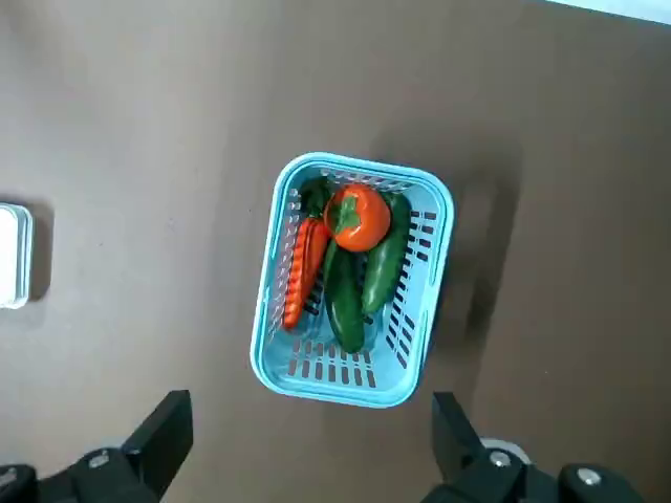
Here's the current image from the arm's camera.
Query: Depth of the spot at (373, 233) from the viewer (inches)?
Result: From the viewpoint of this photo, the spot at (373, 233) is 20.5 inches away.
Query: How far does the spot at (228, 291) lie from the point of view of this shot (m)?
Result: The z-distance from the camera to the spot at (228, 291) is 0.603 meters.
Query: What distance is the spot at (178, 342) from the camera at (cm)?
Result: The distance from the camera to the spot at (178, 342) is 61.1 centimeters.
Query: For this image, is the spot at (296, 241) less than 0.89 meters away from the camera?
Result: Yep
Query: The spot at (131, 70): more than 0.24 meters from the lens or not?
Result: Yep
